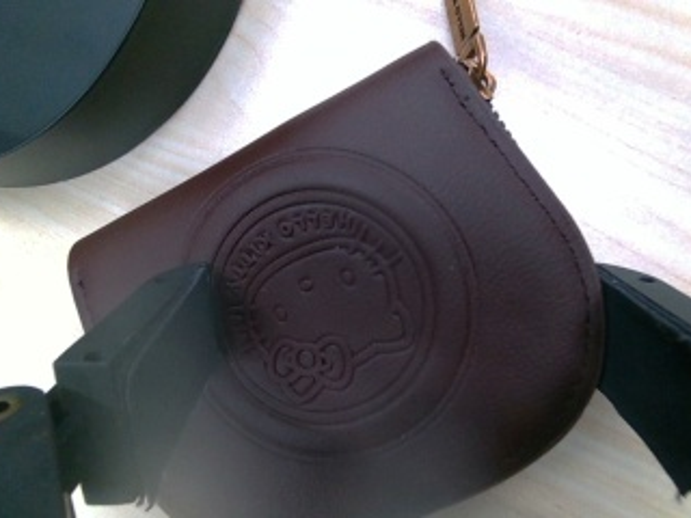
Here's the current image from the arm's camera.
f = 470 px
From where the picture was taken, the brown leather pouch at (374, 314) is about 9.3 cm away.
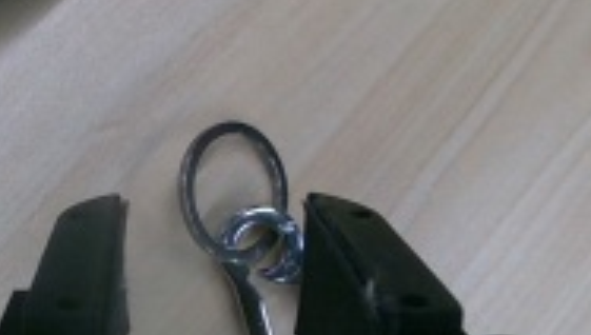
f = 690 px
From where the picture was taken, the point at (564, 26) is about 19.3 cm away.
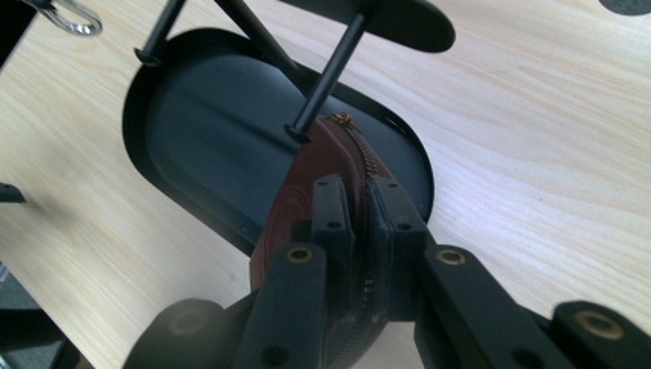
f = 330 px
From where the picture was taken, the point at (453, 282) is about 6.3 cm away.
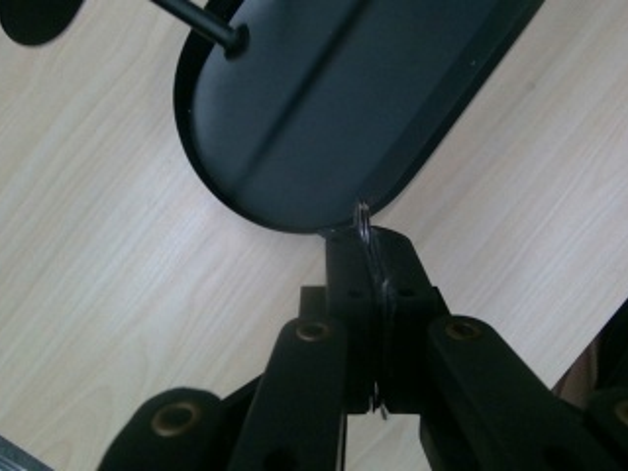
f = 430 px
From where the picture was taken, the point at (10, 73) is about 26.8 cm away.
